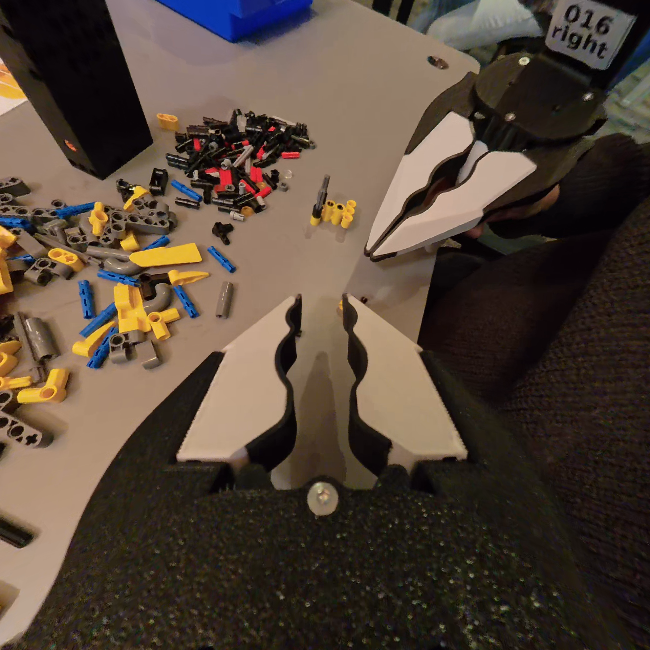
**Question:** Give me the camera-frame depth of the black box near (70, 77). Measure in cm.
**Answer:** 15.2 centimetres

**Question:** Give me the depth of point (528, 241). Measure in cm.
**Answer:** 36.6 centimetres

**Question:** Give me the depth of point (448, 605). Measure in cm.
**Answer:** 4.0 centimetres

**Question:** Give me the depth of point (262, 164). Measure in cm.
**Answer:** 23.2 centimetres

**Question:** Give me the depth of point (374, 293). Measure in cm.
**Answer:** 20.5 centimetres

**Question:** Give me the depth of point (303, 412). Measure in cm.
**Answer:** 15.9 centimetres

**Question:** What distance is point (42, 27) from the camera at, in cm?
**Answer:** 13.3 centimetres

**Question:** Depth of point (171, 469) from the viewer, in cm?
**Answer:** 6.0 centimetres

